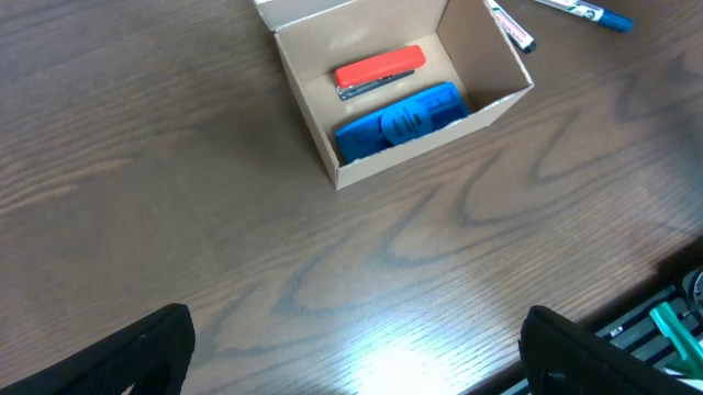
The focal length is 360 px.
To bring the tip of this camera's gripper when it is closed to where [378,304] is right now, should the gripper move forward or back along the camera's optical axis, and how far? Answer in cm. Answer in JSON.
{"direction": "forward", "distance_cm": 27.4}

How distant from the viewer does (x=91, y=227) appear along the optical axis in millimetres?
370

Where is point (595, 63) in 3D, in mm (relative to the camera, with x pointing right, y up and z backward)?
(293, 164, -428)

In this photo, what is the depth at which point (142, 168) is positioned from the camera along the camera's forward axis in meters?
0.382

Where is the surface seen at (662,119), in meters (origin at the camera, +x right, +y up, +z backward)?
(0.366, 0.094, -0.419)

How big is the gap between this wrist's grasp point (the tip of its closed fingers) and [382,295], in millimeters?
285

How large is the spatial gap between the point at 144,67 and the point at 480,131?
390 millimetres

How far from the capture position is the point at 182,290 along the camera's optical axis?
0.363 meters

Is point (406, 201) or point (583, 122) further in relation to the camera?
point (583, 122)

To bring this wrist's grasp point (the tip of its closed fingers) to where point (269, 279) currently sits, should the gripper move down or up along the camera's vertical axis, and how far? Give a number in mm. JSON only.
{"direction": "down", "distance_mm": 50}

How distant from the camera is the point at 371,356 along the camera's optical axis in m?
0.360

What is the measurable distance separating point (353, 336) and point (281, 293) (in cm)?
8.5

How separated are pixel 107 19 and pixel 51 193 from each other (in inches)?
8.26

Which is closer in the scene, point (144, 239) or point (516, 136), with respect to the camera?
point (144, 239)

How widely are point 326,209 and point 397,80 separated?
0.556 ft

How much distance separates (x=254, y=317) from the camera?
1.185 ft

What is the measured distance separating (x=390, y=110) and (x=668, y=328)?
1.167 ft

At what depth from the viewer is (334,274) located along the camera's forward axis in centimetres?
37.2

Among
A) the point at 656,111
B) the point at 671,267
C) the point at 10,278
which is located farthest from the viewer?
the point at 656,111

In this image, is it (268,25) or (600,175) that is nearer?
(268,25)

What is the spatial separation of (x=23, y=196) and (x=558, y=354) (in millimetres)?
493

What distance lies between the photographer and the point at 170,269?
0.366 metres

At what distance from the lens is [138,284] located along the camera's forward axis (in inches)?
14.25

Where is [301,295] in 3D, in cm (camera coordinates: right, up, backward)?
(-5.4, -10.0, -36.7)

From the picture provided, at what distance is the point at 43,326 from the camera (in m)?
0.351

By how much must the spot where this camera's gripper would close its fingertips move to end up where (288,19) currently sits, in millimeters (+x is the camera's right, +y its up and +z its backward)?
(-56, 189, -213)

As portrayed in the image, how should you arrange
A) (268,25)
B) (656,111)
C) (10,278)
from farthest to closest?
1. (656,111)
2. (10,278)
3. (268,25)
